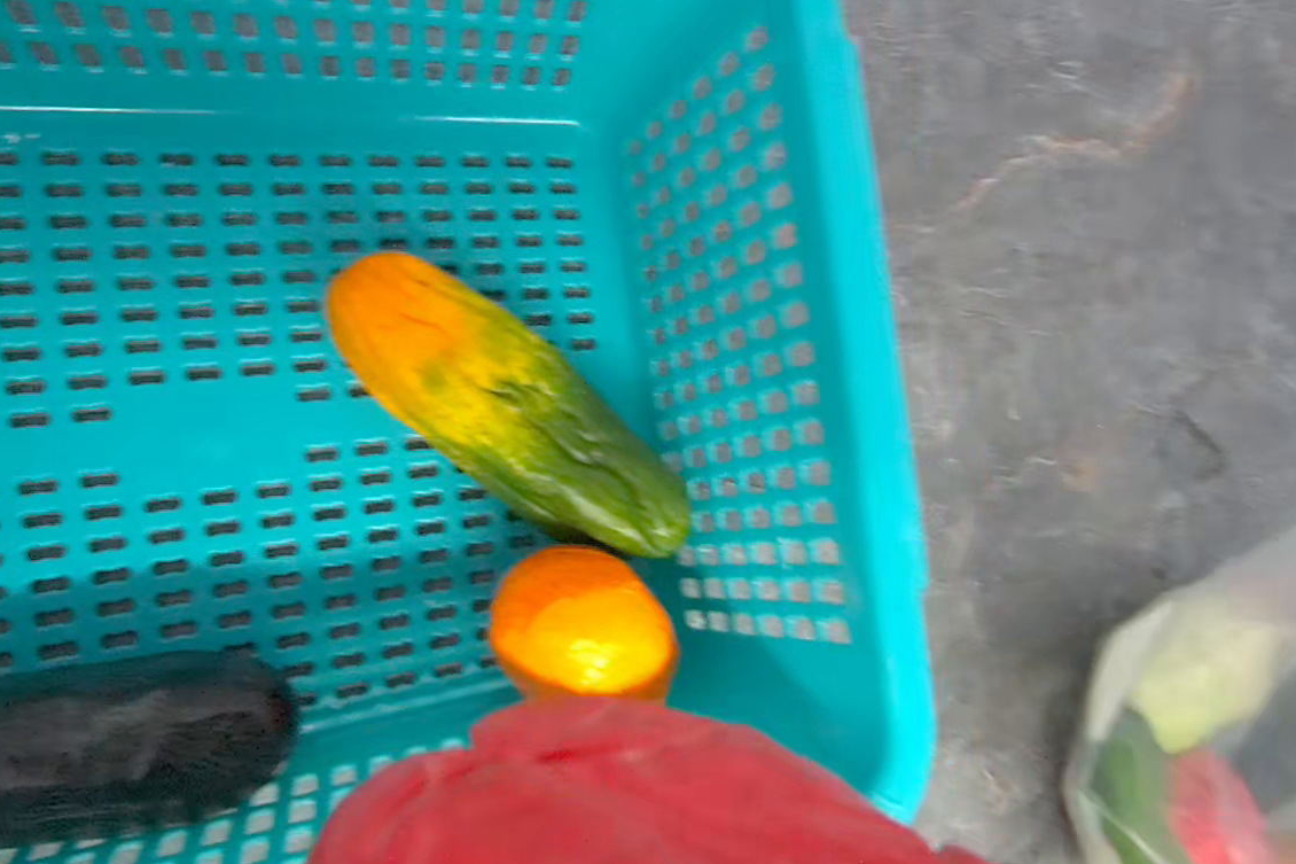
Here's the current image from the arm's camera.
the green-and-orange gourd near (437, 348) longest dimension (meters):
0.13
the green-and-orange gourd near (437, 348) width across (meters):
0.04
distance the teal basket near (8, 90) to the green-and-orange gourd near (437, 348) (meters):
0.14
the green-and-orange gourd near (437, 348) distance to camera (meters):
0.22
